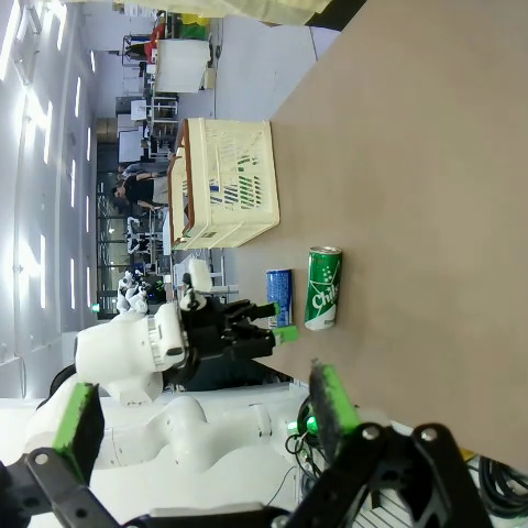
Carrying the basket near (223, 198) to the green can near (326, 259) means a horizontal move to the right in the frame.
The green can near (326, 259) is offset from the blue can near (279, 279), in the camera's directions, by 0.038 meters to the right, 0.037 meters up and 0.207 meters back.
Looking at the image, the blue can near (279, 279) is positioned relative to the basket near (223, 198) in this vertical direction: down.
